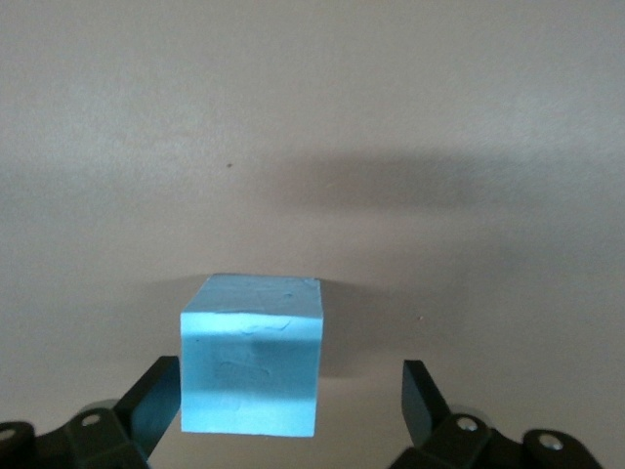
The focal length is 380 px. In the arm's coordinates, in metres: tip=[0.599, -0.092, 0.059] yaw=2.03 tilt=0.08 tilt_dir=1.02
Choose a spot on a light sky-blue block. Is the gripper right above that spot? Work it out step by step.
Light sky-blue block: pixel (252, 357)
Going straight down, the gripper lands at: (291, 378)
Error right in the picture ~ -0.017 m
Error up in the picture ~ 0.011 m
Picture right, in the arm's axes = (cos(yaw), sin(yaw)) = (cos(2.03), sin(2.03)) = (-0.443, 0.896)
Picture up, in the arm's axes = (-sin(yaw), cos(yaw)) = (-0.896, -0.443)
Move = error right * picture right + error up * picture up = -0.017 * (-0.443, 0.896) + 0.011 * (-0.896, -0.443) = (-0.002, -0.020) m
Goal = tip + move = (0.599, -0.092) + (-0.002, -0.020) = (0.597, -0.112) m
Distance to move = sqrt((-0.002)**2 + (-0.020)**2) = 0.02010 m
Lined up (within 0.02 m)? 0.02010 >= 0.02, so no
